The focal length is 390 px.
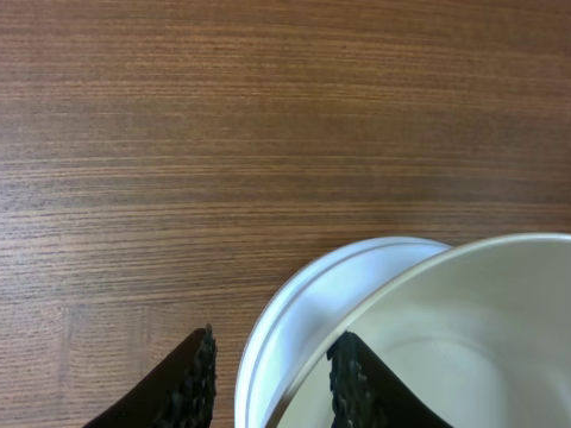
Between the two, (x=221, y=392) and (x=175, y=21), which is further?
(x=175, y=21)

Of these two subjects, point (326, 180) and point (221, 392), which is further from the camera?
point (326, 180)

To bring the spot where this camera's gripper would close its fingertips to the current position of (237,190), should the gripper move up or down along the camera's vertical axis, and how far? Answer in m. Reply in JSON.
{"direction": "up", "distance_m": 0.046}

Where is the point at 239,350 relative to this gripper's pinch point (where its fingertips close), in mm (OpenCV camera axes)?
(-20, 32, 92)

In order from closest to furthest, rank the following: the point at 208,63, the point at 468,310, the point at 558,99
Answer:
1. the point at 468,310
2. the point at 208,63
3. the point at 558,99

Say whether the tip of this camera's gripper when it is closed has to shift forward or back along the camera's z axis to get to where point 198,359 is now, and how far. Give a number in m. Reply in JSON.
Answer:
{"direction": "back", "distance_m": 0.017}

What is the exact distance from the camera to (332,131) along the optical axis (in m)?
0.209

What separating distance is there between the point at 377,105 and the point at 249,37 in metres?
0.079

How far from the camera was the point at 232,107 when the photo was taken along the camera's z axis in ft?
0.666

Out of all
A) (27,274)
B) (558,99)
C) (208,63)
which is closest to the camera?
(27,274)

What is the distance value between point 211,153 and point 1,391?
5.73 inches

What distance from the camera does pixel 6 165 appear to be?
0.603 ft

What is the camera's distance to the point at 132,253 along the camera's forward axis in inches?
7.33

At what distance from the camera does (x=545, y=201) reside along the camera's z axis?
0.722 feet

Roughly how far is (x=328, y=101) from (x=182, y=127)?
0.260 ft

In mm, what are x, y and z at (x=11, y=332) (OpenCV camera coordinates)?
(-126, 54, 174)

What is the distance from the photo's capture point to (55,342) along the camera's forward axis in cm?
17.6

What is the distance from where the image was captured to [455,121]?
219 mm

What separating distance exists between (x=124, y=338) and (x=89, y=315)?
0.76 inches

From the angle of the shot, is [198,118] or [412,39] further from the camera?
[412,39]

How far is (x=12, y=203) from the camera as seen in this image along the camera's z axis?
182mm

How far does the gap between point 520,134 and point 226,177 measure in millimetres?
170

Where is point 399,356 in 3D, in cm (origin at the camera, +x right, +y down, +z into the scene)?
(4.7, 5.9, 16.1)

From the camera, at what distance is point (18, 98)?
0.620 feet

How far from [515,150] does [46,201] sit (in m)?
0.252

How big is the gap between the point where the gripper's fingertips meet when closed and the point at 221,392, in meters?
0.105

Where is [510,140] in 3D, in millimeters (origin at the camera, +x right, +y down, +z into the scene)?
(130, -42, 222)
